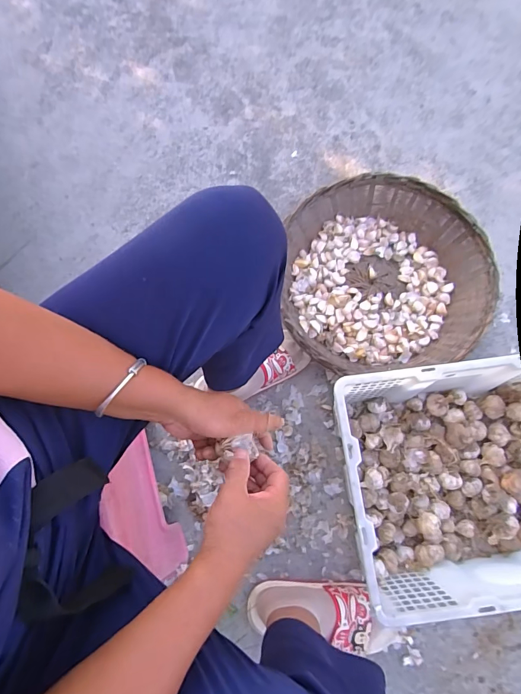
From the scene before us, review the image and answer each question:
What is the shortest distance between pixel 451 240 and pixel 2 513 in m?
0.90

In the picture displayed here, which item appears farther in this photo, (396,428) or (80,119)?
(80,119)

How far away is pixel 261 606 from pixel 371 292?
61.8 centimetres

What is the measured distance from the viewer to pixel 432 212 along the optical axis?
0.84 m

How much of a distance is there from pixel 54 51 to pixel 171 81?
0.36m

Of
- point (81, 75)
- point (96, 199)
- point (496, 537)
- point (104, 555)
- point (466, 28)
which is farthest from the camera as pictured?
point (466, 28)

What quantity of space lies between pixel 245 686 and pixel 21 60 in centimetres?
142.3

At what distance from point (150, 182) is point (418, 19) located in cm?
97.6

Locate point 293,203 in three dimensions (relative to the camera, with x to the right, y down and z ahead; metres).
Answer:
(0.081, -0.348, 0.917)

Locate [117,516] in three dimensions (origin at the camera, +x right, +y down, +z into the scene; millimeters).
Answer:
(-186, 222, 493)

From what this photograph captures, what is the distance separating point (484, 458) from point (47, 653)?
2.359ft

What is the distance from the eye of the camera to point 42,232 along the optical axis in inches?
34.71

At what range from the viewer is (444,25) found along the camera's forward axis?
114.4 cm

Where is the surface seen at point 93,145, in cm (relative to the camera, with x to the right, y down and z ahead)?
(-42.1, -50.8, 95.4)

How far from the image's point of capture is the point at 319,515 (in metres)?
0.70

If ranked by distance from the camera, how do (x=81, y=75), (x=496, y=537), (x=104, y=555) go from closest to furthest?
(x=104, y=555), (x=496, y=537), (x=81, y=75)

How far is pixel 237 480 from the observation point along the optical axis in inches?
14.12

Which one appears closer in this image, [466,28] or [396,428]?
[396,428]

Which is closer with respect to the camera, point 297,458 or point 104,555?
point 104,555

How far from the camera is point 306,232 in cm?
82.4

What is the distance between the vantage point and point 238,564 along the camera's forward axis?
324 mm

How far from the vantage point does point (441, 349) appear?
758 millimetres

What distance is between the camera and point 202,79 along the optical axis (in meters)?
1.03
